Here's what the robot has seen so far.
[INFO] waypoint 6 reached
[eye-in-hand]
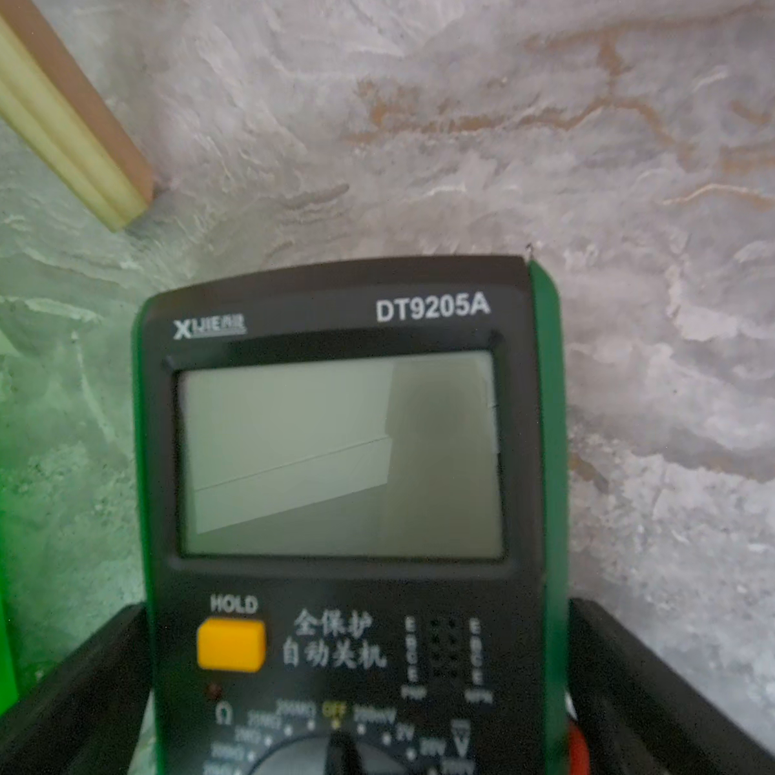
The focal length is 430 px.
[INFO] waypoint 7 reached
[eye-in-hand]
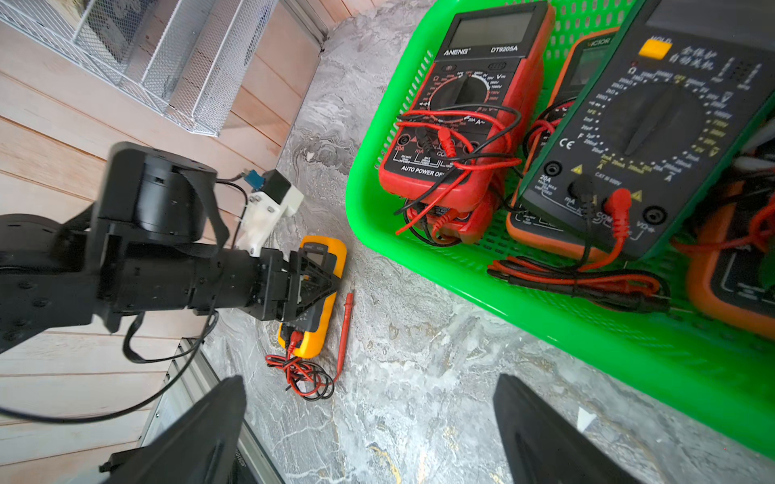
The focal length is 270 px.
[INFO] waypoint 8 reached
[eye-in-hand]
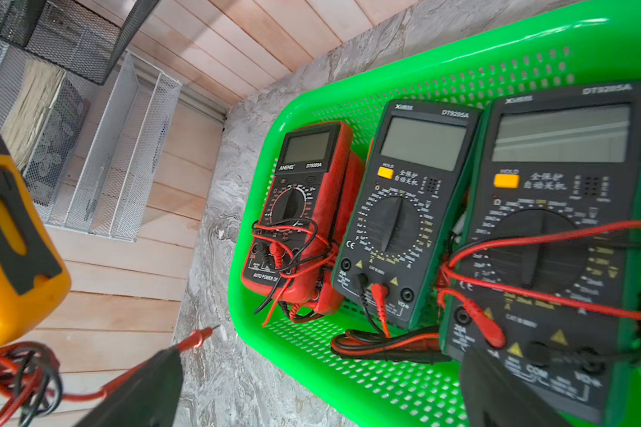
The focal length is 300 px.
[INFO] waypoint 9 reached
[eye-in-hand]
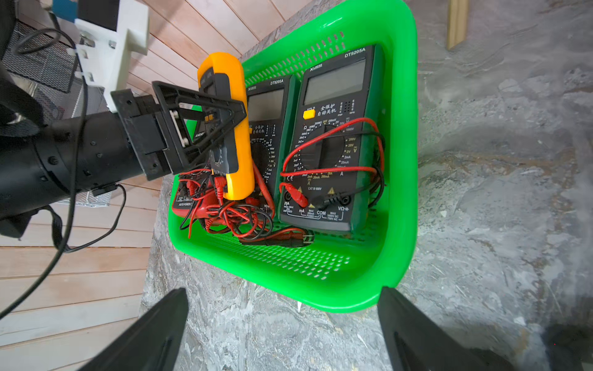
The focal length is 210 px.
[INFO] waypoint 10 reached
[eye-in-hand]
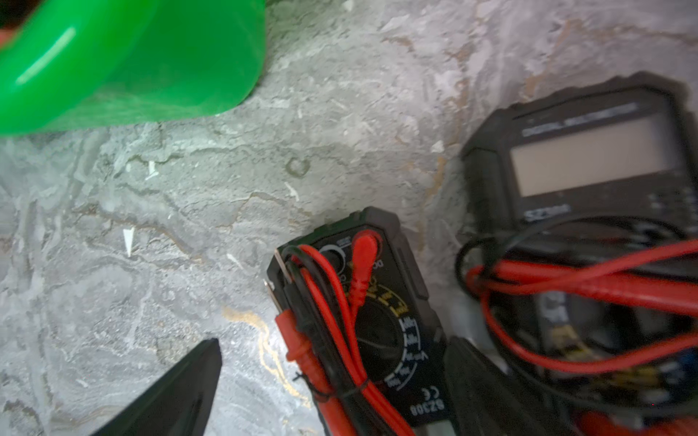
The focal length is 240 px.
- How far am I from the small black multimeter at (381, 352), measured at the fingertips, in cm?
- 1.8 centimetres away.
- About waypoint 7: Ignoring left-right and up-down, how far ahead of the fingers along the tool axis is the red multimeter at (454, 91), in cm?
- 18.4 centimetres.
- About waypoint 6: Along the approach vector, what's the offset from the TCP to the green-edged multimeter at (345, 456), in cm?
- About 0.5 centimetres, forward only.
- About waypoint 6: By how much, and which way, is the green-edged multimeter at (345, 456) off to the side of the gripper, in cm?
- Probably 0.4 centimetres left.
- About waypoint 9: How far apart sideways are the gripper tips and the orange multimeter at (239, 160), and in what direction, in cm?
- 4.9 centimetres left, more or less.
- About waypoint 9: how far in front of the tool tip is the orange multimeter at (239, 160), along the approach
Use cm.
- 13.8 centimetres forward.
